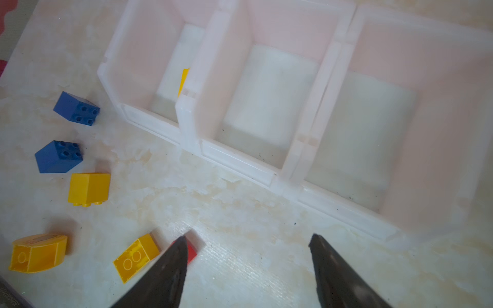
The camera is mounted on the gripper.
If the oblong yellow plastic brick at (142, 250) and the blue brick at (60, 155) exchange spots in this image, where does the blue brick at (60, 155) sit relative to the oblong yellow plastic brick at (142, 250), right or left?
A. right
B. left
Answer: A
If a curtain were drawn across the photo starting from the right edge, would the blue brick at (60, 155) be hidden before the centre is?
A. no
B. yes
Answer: A
